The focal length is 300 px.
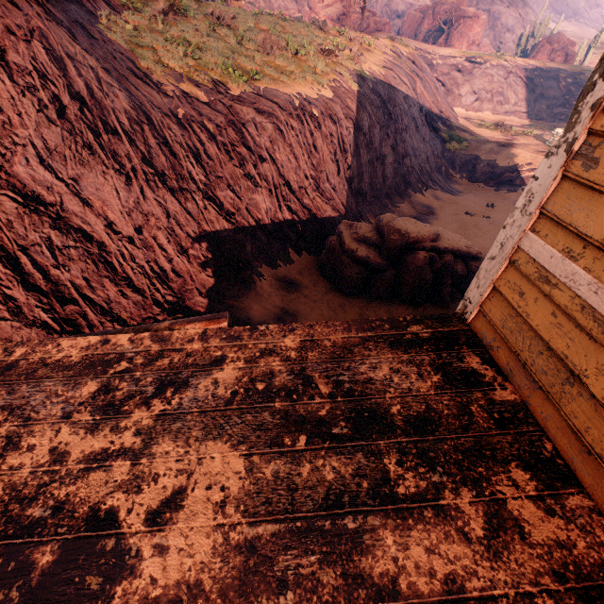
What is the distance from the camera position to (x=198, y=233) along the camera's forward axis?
8.54 metres

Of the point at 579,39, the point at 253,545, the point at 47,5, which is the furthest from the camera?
the point at 579,39

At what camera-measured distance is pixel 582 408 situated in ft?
5.13

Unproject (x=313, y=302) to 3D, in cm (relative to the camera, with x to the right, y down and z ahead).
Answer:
(36, 1, 910)

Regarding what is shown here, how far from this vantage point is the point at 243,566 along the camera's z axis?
4.35 feet

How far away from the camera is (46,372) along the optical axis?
215 centimetres

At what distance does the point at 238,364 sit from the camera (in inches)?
85.4

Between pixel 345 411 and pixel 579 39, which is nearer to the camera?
pixel 345 411

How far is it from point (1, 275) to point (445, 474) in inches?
317

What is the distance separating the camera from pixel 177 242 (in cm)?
810

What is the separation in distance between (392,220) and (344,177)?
13.0ft

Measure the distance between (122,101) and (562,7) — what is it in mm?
114519

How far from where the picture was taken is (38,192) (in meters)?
6.26

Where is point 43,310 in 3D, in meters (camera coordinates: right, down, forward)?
(-5.34, 0.17, 6.25)

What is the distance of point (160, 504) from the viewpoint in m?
1.51

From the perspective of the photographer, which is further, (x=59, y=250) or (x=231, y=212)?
(x=231, y=212)

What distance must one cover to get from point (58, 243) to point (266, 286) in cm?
503

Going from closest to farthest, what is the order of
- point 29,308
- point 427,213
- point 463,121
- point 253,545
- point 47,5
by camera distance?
point 253,545
point 29,308
point 47,5
point 427,213
point 463,121

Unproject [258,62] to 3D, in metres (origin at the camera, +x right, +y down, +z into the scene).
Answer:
(-1.70, -9.26, 11.70)

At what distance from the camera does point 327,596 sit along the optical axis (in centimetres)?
125

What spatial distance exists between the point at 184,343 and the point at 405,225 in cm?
836

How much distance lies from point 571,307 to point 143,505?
8.06 ft

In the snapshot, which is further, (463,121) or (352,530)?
(463,121)
